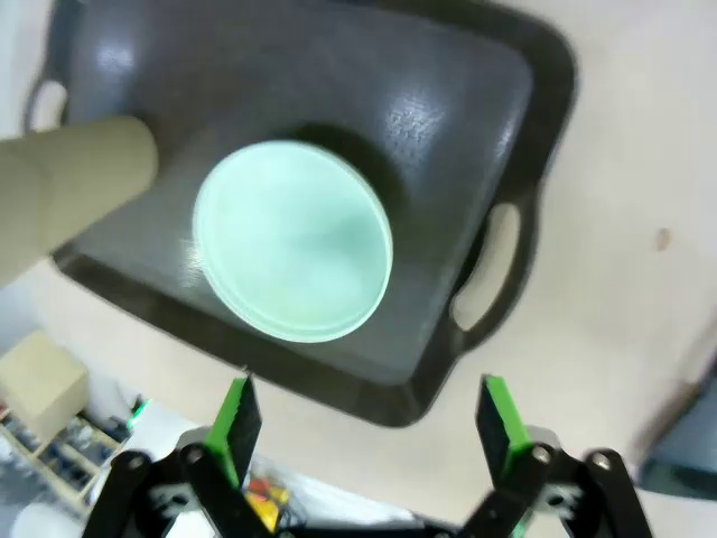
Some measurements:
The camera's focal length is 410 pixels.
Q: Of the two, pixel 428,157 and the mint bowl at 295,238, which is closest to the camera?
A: Pixel 428,157.
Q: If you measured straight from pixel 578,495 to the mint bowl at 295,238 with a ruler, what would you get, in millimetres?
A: Straight line: 218 mm.
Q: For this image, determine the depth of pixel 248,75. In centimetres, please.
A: Maybe 22.8 cm.
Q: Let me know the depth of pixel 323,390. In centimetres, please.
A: Approximately 30.5 cm.
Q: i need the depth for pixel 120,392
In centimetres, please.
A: About 210.2 cm from the camera.
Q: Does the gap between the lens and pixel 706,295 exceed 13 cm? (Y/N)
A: Y.
